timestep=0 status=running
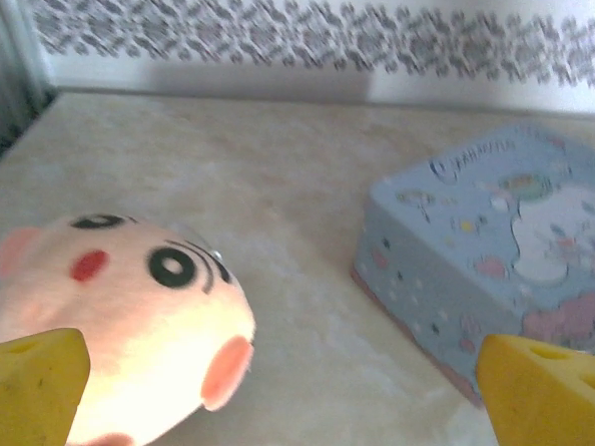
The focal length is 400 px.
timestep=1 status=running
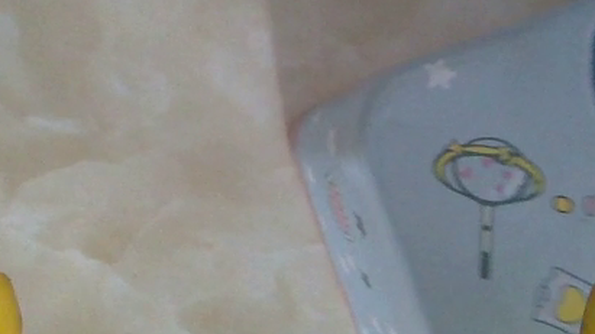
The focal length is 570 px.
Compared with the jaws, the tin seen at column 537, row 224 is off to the right.
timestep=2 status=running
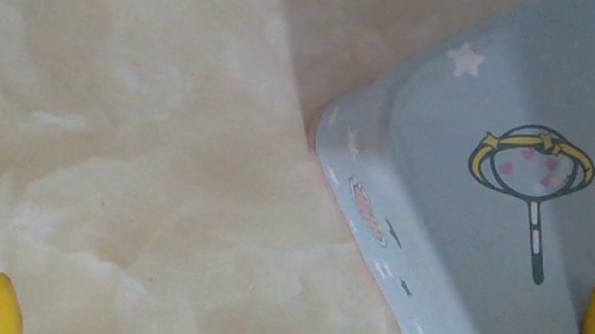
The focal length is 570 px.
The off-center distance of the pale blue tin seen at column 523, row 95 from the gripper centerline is four centimetres to the right.
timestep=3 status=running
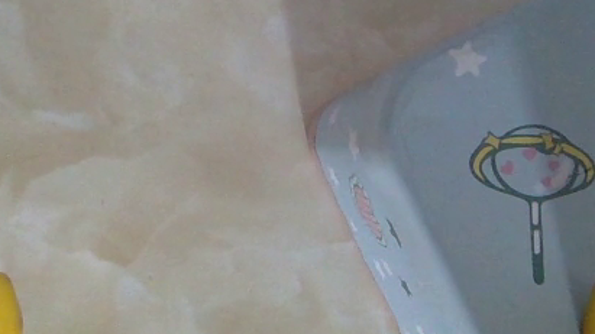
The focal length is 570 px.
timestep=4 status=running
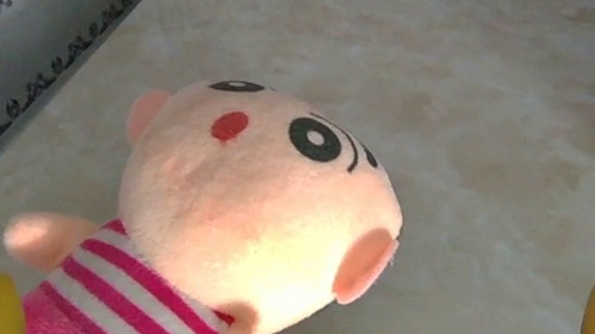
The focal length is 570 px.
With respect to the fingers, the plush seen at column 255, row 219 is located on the left.
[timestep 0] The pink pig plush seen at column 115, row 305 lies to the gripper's left.
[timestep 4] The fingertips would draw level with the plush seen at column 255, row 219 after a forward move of nine centimetres.
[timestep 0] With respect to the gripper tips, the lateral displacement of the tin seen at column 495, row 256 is eleven centimetres to the right.
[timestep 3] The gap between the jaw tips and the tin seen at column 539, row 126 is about five centimetres.
